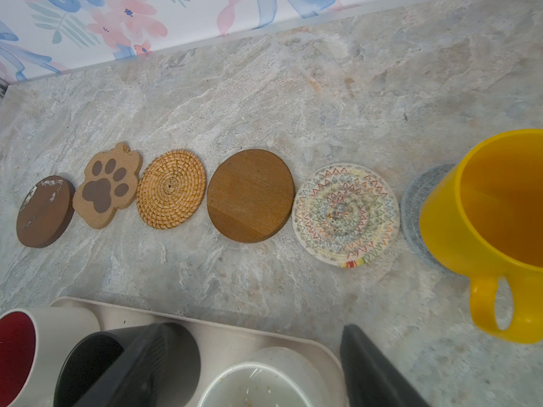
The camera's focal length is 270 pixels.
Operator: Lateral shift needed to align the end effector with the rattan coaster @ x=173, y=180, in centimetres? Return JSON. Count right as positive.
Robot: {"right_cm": -10.2}
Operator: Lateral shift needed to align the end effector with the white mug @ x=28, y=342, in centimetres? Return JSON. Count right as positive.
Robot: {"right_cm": -24.3}
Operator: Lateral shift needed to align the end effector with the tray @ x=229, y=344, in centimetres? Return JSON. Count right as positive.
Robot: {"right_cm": -2.1}
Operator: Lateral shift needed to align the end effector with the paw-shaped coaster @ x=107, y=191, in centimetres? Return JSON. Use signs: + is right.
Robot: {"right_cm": -20.8}
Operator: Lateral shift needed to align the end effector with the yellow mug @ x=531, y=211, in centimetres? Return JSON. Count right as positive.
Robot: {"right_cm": 22.4}
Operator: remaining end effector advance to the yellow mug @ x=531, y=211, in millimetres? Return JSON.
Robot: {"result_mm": 116}
